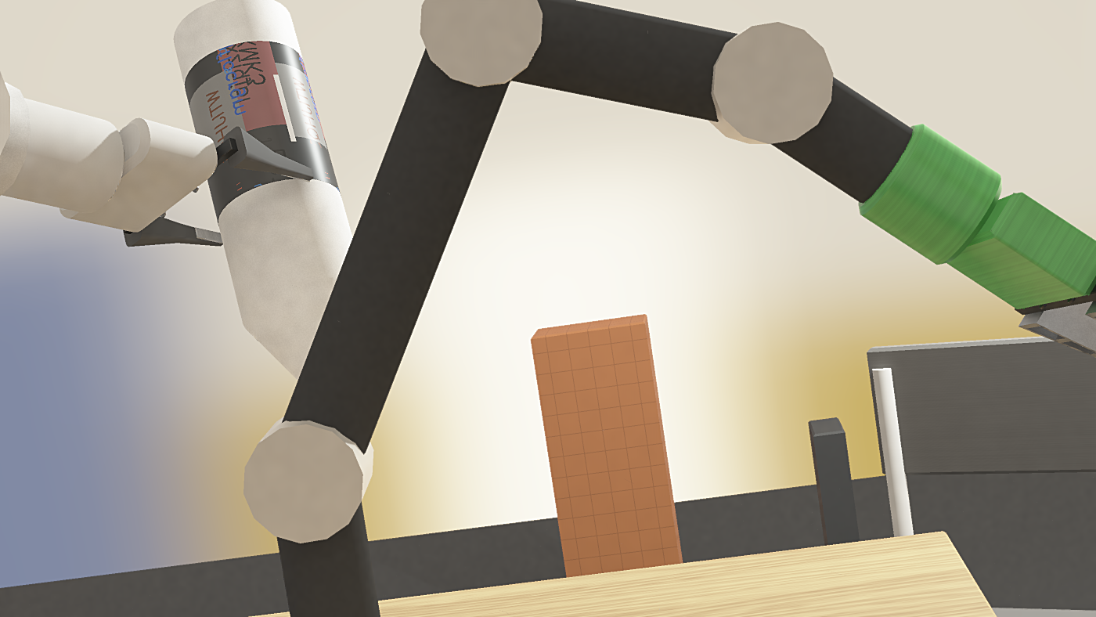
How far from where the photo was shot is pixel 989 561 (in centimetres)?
416.8

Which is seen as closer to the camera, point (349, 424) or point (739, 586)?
point (349, 424)

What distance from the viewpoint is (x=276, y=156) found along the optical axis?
1099 millimetres

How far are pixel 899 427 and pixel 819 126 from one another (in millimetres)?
1688

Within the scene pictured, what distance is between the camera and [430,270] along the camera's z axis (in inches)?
30.18

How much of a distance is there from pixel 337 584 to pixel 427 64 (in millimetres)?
245

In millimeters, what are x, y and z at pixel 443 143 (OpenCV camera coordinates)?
(-48, -75, 750)

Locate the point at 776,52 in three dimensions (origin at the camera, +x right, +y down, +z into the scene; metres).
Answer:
(0.104, -0.116, 0.750)

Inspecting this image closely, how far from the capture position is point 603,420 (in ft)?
12.79

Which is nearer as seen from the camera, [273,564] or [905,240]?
[905,240]

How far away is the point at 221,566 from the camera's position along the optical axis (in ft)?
17.70

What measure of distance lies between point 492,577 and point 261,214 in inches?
146.54

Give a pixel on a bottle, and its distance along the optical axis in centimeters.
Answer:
(258, 209), 111.8 centimeters

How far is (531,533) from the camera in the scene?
5.20m

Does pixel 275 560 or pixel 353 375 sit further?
pixel 275 560

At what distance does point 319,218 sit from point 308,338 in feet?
0.28

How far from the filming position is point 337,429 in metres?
0.76

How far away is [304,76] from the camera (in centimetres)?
119.0
